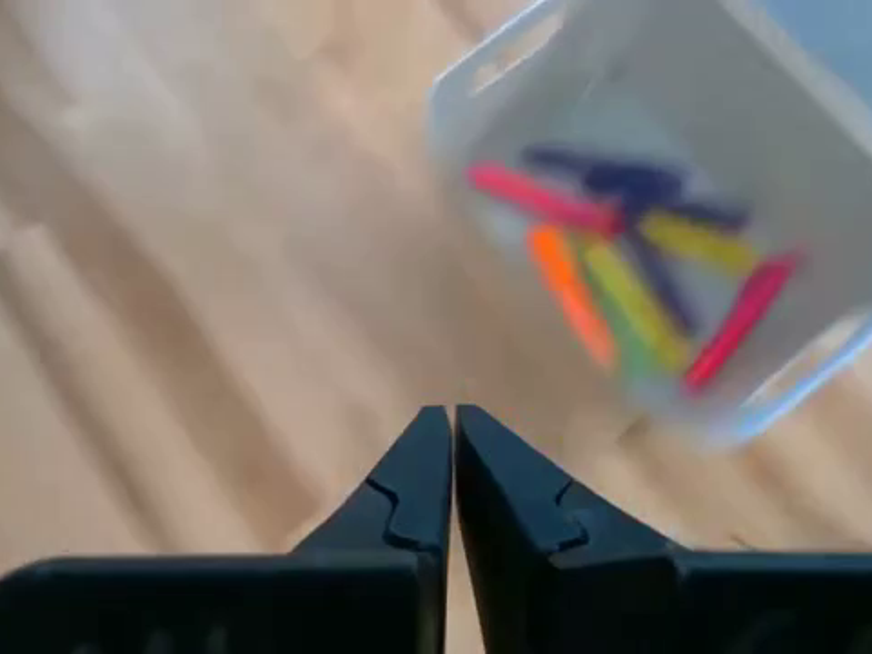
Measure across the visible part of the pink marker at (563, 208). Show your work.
True size: about 8.4 cm
Edge pixels: (469, 173), (617, 228)
Apparent size = sqrt((617 - 469)^2 + (228 - 173)^2) = 158 px
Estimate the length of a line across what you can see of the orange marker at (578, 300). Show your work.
True size: about 8.3 cm
Edge pixels: (535, 225), (615, 364)
Apparent size = sqrt((615 - 535)^2 + (364 - 225)^2) = 160 px
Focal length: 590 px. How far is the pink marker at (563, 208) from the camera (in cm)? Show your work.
Distance from the camera = focal length * true size / apparent size = 590 * 8.4 / 158 = 31.4 cm
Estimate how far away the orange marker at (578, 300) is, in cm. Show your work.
Distance from the camera = focal length * true size / apparent size = 590 * 8.3 / 160 = 30.6 cm
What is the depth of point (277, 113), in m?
0.339
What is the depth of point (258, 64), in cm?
34.5
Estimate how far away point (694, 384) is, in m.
0.294
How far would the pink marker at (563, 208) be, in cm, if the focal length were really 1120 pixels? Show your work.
Distance from the camera = focal length * true size / apparent size = 1120 * 8.4 / 158 = 59.5 cm
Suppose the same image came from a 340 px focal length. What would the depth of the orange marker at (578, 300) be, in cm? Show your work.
Distance from the camera = focal length * true size / apparent size = 340 * 8.3 / 160 = 17.6 cm
